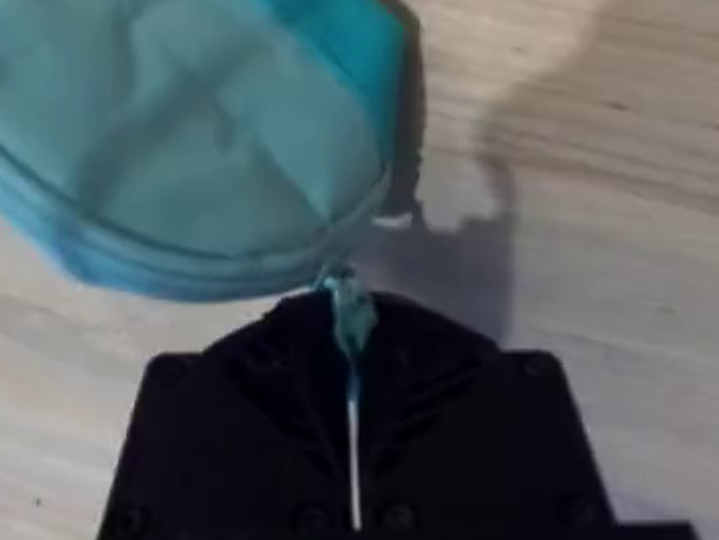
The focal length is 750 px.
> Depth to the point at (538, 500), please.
0.116 m
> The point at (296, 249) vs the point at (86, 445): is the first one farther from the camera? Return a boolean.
False
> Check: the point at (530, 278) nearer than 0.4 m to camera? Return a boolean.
True
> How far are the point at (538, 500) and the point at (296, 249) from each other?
0.082 m
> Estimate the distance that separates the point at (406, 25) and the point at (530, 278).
0.077 m
